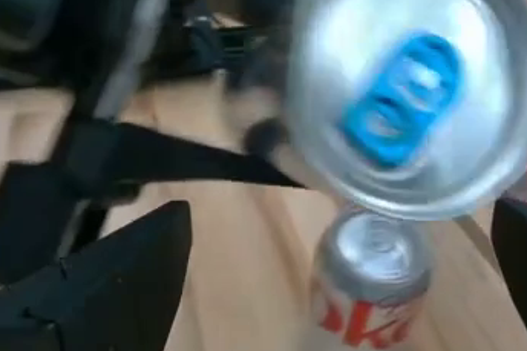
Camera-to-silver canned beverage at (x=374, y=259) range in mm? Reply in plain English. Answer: Roughly 256 mm.
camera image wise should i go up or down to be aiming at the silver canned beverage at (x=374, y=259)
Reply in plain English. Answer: It's down.
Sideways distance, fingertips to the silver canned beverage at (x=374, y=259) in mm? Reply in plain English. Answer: Approximately 27 mm to the right.
